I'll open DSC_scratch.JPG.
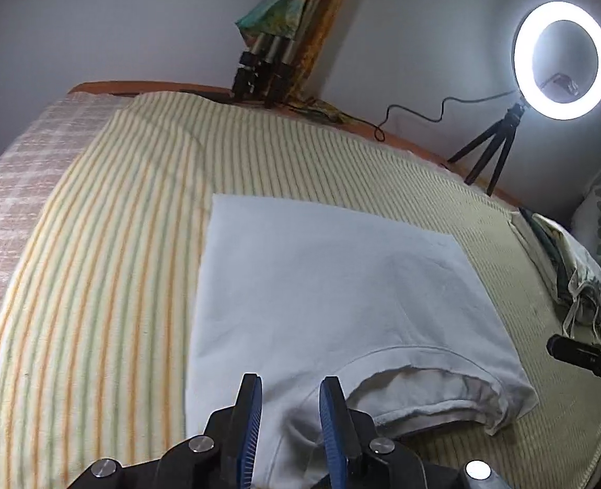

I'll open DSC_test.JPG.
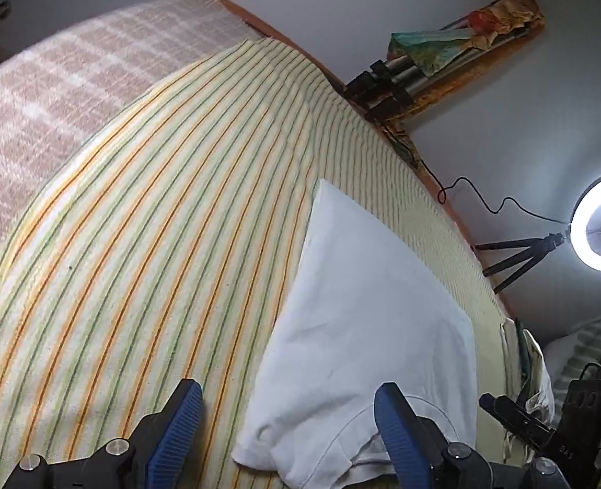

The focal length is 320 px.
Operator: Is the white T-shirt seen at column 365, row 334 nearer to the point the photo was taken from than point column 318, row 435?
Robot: Nope.
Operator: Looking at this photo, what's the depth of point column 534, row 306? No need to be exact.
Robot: Around 78 cm.
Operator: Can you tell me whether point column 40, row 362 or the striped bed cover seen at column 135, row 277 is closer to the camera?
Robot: Point column 40, row 362.
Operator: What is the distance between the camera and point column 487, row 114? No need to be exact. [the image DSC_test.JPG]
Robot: Around 46 cm.
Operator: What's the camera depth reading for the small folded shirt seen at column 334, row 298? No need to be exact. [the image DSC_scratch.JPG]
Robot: Around 21 cm.
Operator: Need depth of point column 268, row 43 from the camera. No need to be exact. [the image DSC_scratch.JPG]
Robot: Around 39 cm.
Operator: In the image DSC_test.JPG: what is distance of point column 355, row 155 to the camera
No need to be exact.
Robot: Around 33 cm.
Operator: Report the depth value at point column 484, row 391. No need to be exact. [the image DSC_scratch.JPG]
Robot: Around 18 cm.
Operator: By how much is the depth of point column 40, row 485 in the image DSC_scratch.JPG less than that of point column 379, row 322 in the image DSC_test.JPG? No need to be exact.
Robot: 13 cm.
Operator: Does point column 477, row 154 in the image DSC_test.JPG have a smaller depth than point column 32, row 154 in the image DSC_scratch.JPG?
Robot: Nope.
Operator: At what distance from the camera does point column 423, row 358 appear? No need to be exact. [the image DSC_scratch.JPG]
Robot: Around 18 cm.
